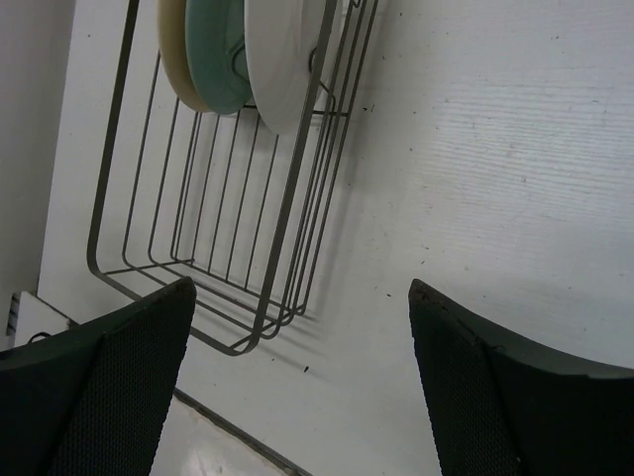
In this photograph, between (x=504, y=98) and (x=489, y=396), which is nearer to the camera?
(x=489, y=396)

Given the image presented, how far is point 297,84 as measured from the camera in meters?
0.29

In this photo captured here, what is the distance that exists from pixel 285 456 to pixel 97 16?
0.74m

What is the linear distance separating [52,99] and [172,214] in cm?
46.4

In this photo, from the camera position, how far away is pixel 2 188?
719 mm

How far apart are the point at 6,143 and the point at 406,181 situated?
2.492 ft

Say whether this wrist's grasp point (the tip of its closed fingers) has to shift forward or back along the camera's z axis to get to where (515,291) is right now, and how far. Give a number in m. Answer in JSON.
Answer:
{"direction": "forward", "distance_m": 0.142}

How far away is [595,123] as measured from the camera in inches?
10.56

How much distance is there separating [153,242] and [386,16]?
40.6 centimetres

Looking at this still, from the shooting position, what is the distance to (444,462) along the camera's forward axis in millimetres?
107

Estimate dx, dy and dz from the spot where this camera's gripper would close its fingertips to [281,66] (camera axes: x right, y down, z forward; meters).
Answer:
(-0.018, -0.136, 0.111)

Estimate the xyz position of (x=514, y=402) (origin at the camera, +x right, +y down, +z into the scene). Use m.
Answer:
(0.035, 0.028, 0.069)

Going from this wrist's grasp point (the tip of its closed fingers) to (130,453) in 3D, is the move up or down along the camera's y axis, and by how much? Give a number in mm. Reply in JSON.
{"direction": "down", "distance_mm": 37}

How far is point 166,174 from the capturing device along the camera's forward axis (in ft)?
1.74

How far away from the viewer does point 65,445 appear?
0.244 feet

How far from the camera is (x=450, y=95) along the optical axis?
1.064ft

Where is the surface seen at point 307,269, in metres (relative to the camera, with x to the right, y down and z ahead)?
(-0.010, 0.026, 0.398)

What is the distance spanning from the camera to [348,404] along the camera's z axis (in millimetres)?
368

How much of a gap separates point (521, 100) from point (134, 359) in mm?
314

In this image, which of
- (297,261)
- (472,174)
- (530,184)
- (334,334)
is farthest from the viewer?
(297,261)

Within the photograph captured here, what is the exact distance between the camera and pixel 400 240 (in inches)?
13.56

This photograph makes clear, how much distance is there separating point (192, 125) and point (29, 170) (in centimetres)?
46.6

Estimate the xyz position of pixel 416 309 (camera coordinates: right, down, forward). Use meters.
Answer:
(0.035, 0.023, 0.137)

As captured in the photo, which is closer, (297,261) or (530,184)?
(530,184)

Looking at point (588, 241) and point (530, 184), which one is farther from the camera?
point (530, 184)

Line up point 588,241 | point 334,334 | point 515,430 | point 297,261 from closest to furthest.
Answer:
point 515,430 → point 588,241 → point 334,334 → point 297,261

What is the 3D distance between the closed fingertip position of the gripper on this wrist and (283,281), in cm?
26.7
